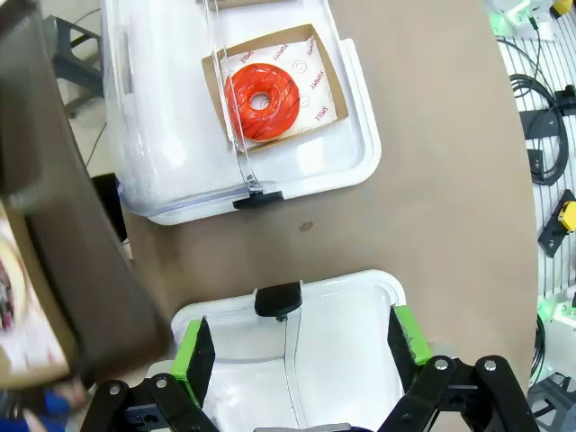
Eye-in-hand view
Give the depth of the point at (194, 212) relative to the camera. (Unit: inches) A rough figure will do. Say it as you would aloud. Answer: Fifteen inches.
What's the range from the camera to the point at (128, 411), in inches? A rough figure will do. Say it as you would aloud. Answer: Three inches.
Distance of the point at (400, 350) relative to the red donut @ (262, 100), in inches? A rough figure will do. Say it as you would aloud. Answer: Twelve inches.
distance from camera to the red donut @ (262, 100), in inches? A rough figure will do. Say it as you would aloud. Answer: Fourteen inches.
